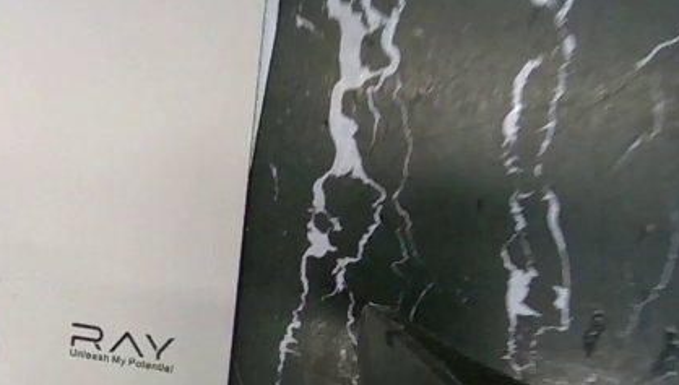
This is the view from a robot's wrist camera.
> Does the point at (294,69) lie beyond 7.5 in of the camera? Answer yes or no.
yes
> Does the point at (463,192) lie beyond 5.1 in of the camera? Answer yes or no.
yes
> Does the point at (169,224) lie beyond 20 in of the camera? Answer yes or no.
no
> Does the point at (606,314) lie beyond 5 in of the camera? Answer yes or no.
yes
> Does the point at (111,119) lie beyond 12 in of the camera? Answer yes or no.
no
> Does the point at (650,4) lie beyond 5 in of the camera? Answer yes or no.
yes
